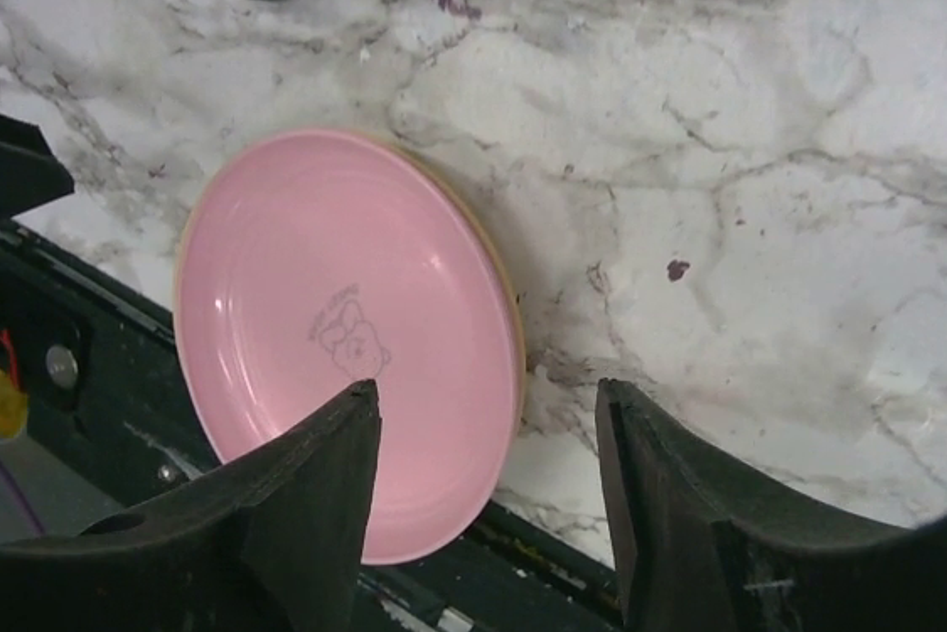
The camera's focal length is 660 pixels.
**Is the pink white-dotted plate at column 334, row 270 to the gripper's left or to its right? Tell me briefly.**
It's left for the pink white-dotted plate.

**What's the along-axis gap between the gripper tips and the pink white-dotted plate? Roughly is fine. Tell me briefly.**
137 mm from the fingertips.

